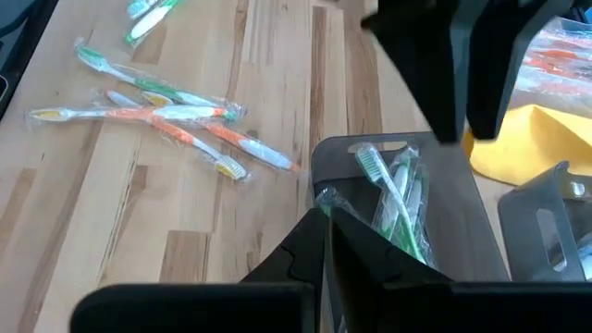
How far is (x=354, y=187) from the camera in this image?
1.048 feet

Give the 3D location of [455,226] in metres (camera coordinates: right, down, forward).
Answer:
(0.164, 0.064, 0.318)

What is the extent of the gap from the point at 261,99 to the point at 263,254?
175 mm

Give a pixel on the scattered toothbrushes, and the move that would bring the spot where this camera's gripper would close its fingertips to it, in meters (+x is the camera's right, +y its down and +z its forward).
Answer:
(158, 111), offset (-0.165, -0.078, 0.212)

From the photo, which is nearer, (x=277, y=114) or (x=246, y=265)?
(x=246, y=265)

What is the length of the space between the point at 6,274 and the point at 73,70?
8.38 inches

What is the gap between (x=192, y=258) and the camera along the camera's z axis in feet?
0.895

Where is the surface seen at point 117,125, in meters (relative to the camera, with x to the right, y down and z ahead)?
(-0.194, -0.043, 0.311)

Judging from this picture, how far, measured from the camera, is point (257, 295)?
34mm

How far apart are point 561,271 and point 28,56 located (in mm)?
573

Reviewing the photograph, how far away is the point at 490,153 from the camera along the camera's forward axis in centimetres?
34.2

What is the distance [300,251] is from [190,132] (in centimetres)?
28.1

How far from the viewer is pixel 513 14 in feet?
0.493

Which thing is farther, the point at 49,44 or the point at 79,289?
the point at 49,44

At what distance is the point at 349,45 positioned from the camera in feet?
1.310

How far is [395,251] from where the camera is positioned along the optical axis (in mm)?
70

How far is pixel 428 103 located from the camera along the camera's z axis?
0.151 metres

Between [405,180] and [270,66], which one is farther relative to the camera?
[270,66]
